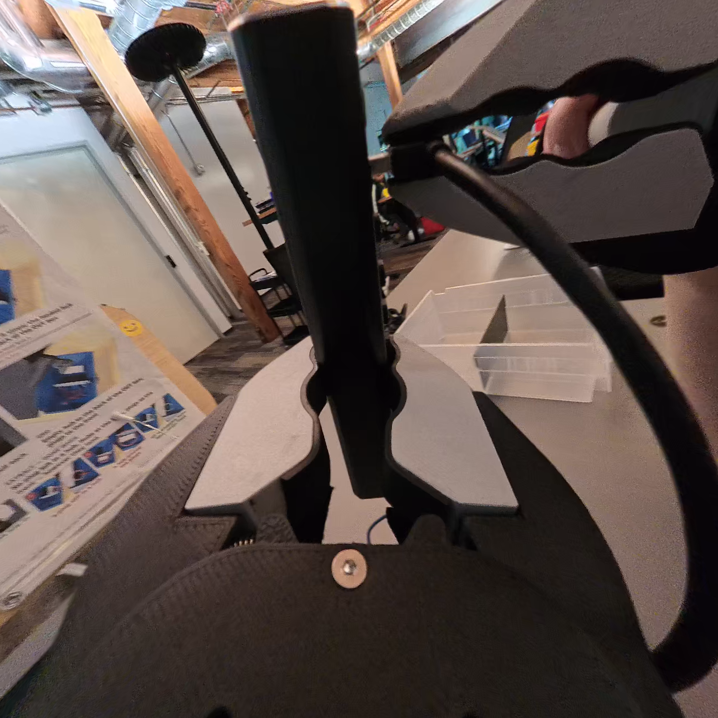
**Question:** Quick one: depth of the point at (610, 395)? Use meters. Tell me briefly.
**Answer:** Approximately 0.391 m.

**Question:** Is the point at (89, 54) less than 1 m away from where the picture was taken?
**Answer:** No

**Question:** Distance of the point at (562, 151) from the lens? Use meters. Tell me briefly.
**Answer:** Close to 0.131 m.

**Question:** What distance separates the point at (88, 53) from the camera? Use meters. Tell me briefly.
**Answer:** Approximately 2.108 m.

